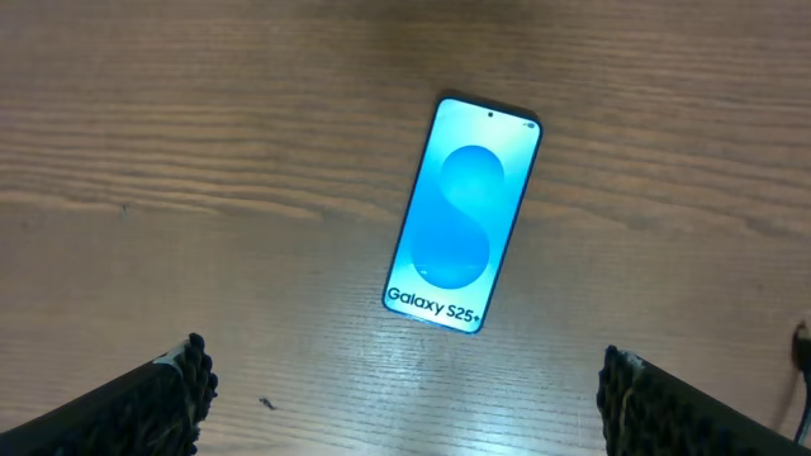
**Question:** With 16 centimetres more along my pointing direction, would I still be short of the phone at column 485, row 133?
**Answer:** Yes

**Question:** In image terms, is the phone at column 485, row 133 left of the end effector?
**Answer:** No

